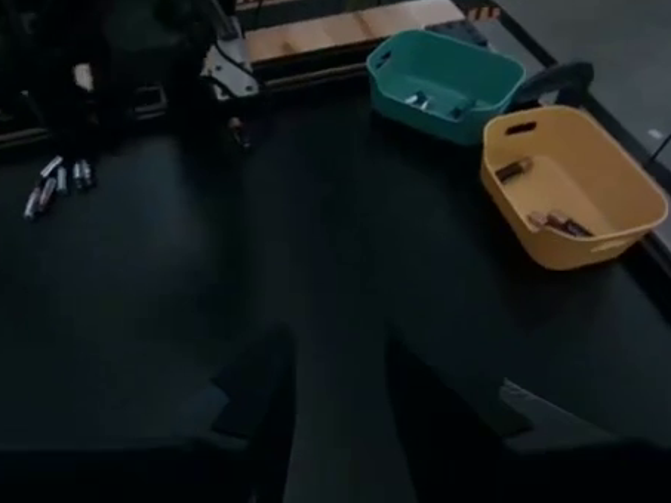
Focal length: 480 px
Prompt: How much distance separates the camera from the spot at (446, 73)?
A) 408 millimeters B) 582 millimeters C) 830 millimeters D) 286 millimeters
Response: B) 582 millimeters

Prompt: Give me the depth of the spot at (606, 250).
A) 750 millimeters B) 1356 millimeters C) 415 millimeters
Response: C) 415 millimeters

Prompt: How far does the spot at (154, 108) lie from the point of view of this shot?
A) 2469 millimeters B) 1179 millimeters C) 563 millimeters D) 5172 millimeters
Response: C) 563 millimeters

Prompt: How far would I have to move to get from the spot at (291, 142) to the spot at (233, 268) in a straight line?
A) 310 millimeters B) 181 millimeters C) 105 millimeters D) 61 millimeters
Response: B) 181 millimeters

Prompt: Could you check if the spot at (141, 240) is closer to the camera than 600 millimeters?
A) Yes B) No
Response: A) Yes

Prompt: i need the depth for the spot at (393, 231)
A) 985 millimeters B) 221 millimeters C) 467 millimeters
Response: C) 467 millimeters

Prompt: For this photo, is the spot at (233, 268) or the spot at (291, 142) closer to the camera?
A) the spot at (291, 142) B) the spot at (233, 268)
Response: B) the spot at (233, 268)

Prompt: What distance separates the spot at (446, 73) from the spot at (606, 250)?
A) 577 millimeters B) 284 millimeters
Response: B) 284 millimeters

